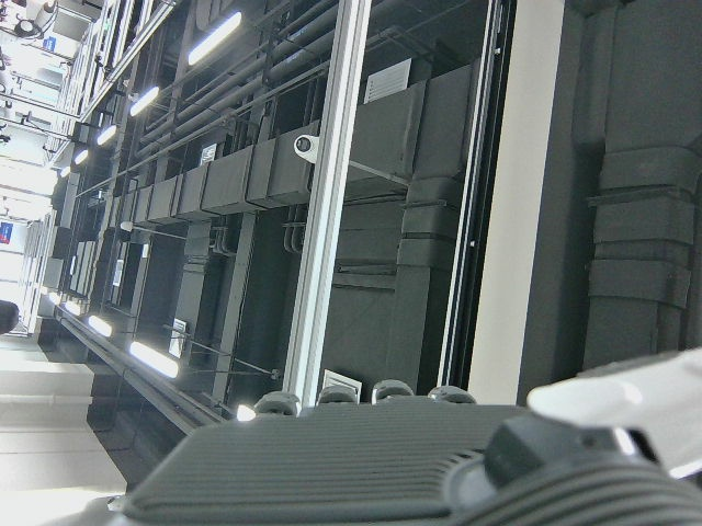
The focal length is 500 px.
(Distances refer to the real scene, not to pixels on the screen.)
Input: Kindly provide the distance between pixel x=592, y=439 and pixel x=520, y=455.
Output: 1.3 centimeters
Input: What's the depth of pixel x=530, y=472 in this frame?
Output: 8.5 centimeters
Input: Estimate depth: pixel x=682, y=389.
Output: 9.5 centimeters
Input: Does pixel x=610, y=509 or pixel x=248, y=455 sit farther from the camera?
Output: Pixel x=248, y=455
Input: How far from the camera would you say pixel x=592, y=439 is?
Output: 8.8 centimeters
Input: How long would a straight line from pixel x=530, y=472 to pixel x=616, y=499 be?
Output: 1.3 centimeters
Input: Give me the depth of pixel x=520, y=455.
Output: 8.9 centimeters
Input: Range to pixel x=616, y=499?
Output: 7.7 centimeters
